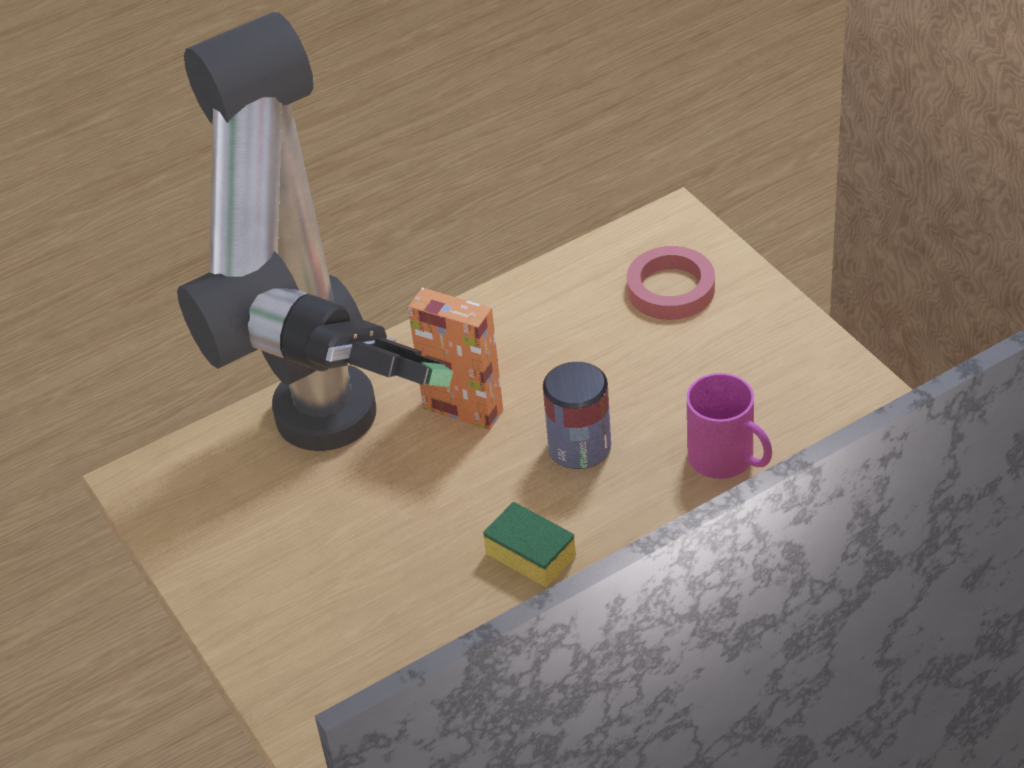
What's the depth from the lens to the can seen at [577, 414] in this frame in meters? Along the camera's viewing axis, the can seen at [577, 414] is 2.29 m out.
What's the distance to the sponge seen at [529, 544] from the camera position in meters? The distance between the lens and the sponge seen at [529, 544] is 2.23 m.
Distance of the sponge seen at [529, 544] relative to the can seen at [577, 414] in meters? The sponge seen at [529, 544] lies at a distance from the can seen at [577, 414] of about 0.16 m.
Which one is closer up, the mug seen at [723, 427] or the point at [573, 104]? Checking the mug seen at [723, 427] against the point at [573, 104], the one with less depth is the mug seen at [723, 427].
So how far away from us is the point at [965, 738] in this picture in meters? Relative to the camera, the point at [965, 738] sits at a depth of 2.42 m.
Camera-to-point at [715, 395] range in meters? The distance between the camera and the point at [715, 395] comes out to 2.34 m.
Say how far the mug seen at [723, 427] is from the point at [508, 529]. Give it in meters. The segment joining the mug seen at [723, 427] and the point at [508, 529] has a length of 0.27 m.
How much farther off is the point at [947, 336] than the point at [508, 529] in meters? With the point at [508, 529] set to zero depth, the point at [947, 336] sits at 0.56 m.
